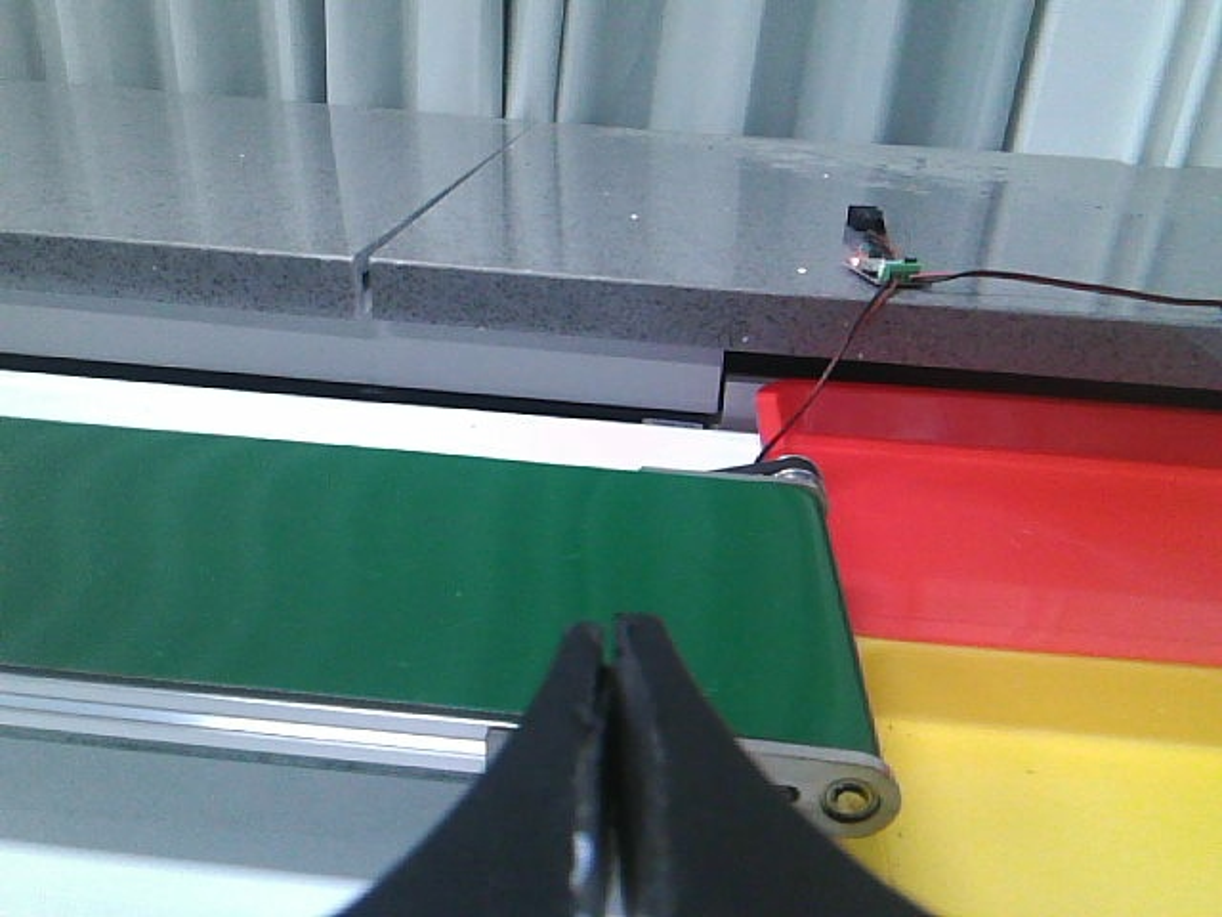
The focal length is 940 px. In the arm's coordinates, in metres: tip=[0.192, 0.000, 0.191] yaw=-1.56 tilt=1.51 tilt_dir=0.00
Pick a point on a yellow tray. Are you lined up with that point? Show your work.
Yellow tray: pixel (1068, 784)
Spot straight below the gripper: below the picture
Gap right in the picture ≈ 0.167 m
Gap up in the picture ≈ 0.169 m
Picture right, in the arm's axes = (cos(yaw), sin(yaw)) = (cos(-1.56), sin(-1.56)) = (0.011, -1.000)
Picture up, in the arm's axes = (-sin(yaw), cos(yaw)) = (1.000, 0.011)
Move = gap right * picture right + gap up * picture up = 0.167 * (0.011, -1.000) + 0.169 * (1.000, 0.011) = (0.171, -0.165) m
Goal = tip + move = (0.192, 0.000) + (0.171, -0.165) = (0.363, -0.165) m
Distance to move = sqrt(0.171^2 + (-0.165)^2) = 0.238 m
Lined up (within 0.02 m)? 0.238 >= 0.02, so no
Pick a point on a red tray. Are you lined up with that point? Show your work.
Red tray: pixel (1032, 545)
Spot straight below the gripper: below the picture
Gap right in the picture ≈ 0.222 m
Gap up in the picture ≈ 0.335 m
Picture right, in the arm's axes = (cos(yaw), sin(yaw)) = (cos(-1.56), sin(-1.56)) = (0.011, -1.000)
Picture up, in the arm's axes = (-sin(yaw), cos(yaw)) = (1.000, 0.011)
Move = gap right * picture right + gap up * picture up = 0.222 * (0.011, -1.000) + 0.335 * (1.000, 0.011) = (0.337, -0.218) m
Goal = tip + move = (0.192, 0.000) + (0.337, -0.218) = (0.529, -0.218) m
Distance to move = sqrt(0.337^2 + (-0.218)^2) = 0.401 m
Lined up (within 0.02 m)? 0.401 >= 0.02, so no
